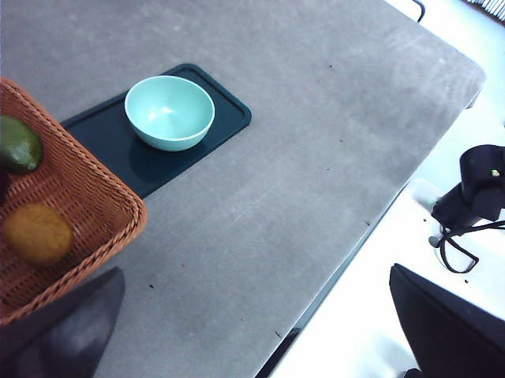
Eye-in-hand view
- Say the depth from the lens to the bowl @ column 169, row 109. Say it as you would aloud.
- Fifty-six centimetres
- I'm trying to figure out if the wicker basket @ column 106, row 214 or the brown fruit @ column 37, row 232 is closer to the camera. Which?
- The brown fruit
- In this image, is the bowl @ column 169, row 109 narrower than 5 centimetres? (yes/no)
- No
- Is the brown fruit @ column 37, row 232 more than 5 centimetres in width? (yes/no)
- Yes
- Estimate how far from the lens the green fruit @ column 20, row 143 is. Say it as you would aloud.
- Forty-one centimetres
